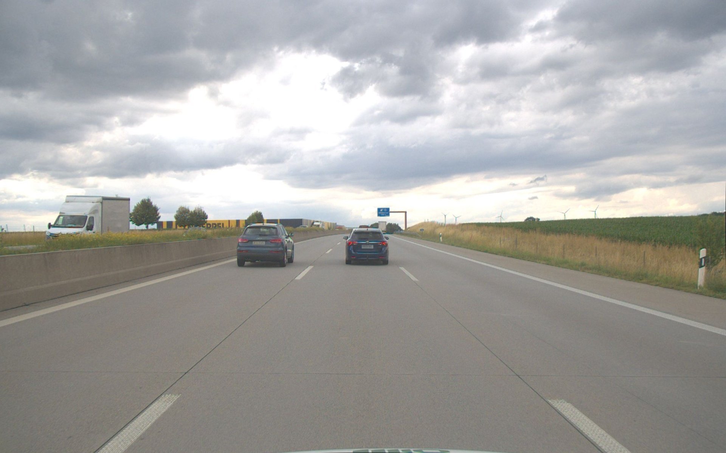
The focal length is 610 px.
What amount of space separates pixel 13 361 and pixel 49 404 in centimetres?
214

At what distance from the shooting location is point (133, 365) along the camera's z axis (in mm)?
6652

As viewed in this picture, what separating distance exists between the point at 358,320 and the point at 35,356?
4.74 meters

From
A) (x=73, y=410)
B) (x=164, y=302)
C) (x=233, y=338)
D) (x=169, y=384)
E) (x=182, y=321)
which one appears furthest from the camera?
(x=164, y=302)

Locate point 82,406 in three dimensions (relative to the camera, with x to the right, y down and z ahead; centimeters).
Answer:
(-241, 147, 515)

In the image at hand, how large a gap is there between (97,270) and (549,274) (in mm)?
13820

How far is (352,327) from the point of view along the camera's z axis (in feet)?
30.1

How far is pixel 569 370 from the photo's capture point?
6.64 m

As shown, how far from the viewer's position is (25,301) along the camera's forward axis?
443 inches

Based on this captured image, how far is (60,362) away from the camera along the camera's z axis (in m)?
6.67

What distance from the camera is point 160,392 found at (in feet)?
18.4

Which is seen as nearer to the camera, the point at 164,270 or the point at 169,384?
the point at 169,384

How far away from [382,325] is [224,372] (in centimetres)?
352

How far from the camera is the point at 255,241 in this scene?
20308mm

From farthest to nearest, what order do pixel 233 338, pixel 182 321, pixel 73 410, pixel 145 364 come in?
pixel 182 321 > pixel 233 338 > pixel 145 364 > pixel 73 410

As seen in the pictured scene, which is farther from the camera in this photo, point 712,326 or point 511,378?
point 712,326

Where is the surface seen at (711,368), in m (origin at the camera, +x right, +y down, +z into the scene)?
(3.79, 1.54, 6.76)

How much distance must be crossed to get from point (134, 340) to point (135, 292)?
607 cm

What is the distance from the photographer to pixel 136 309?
11.0 meters

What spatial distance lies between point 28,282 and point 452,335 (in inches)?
320

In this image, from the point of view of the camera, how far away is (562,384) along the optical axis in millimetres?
5964

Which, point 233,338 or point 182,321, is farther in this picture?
point 182,321

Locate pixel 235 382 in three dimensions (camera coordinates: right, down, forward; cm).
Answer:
(-129, 148, 591)
